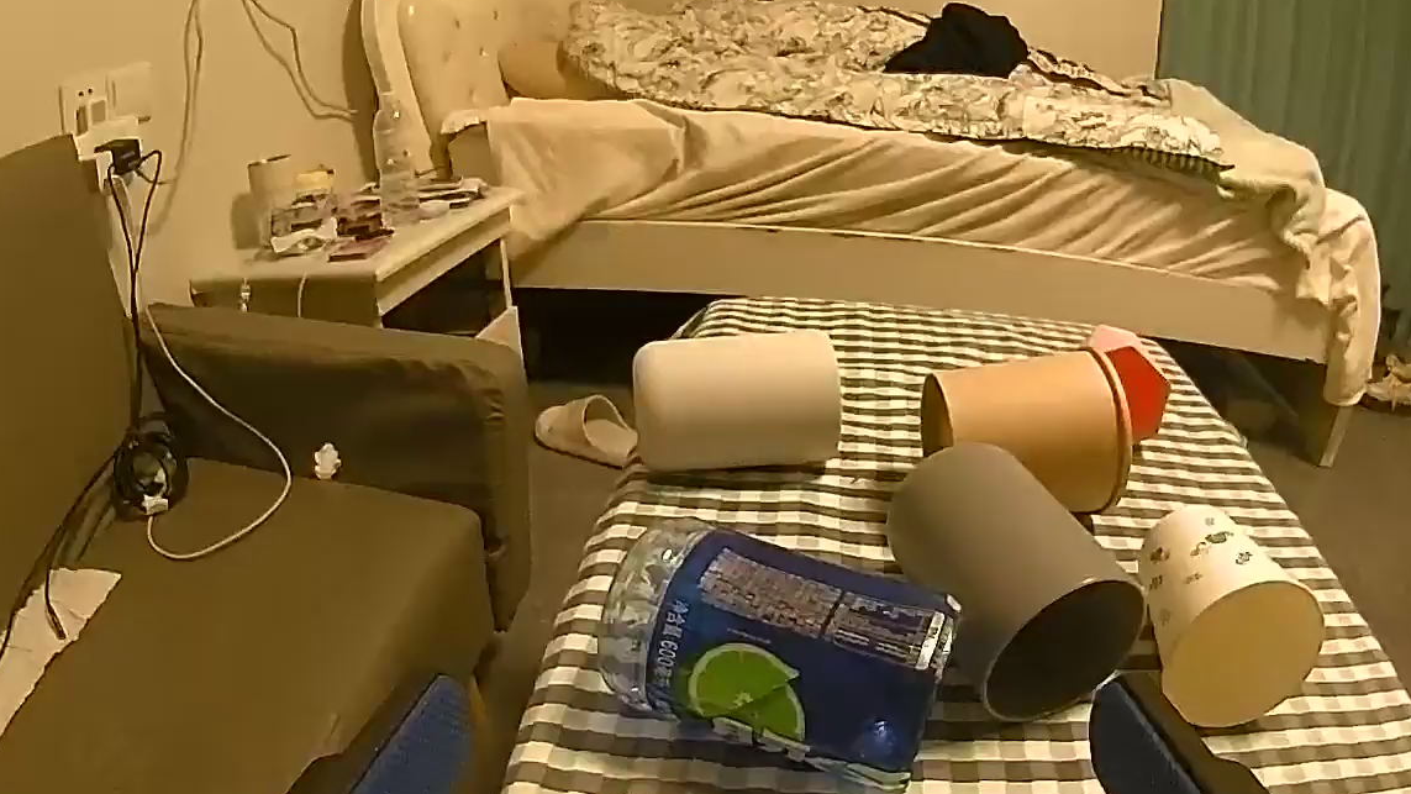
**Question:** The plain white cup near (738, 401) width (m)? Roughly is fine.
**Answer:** I'd put it at 0.07 m.

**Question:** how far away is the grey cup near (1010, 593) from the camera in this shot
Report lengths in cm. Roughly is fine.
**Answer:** Estimated at 24 cm.

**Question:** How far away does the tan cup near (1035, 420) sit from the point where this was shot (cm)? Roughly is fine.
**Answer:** Roughly 33 cm.

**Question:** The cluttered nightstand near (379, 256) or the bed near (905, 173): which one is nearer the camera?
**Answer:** The cluttered nightstand, I think.

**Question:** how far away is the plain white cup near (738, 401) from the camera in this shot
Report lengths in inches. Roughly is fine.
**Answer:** Looks like 15 in.

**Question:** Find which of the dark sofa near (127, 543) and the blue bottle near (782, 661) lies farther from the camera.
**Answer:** The dark sofa, by depth.

